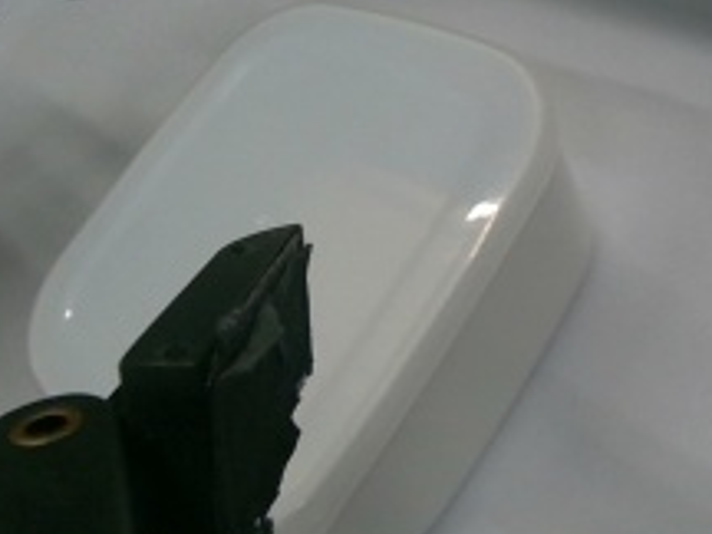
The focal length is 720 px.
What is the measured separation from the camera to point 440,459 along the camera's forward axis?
18.8 cm

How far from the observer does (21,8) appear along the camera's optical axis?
0.443m

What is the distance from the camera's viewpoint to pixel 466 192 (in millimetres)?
146

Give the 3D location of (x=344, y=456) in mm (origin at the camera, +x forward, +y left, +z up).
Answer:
(135, 1, -35)

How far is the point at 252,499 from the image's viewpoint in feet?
0.270

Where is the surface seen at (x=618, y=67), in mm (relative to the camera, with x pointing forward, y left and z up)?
(219, -85, 65)

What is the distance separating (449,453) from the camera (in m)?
0.188

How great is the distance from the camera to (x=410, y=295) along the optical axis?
14.2 cm

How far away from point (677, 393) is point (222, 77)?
149 millimetres

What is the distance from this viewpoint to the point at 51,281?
0.201m

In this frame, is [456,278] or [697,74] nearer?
[456,278]

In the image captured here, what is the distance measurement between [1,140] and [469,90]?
0.304 metres

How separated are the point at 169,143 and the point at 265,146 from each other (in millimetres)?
35

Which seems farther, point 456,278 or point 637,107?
point 637,107

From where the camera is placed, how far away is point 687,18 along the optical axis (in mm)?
213

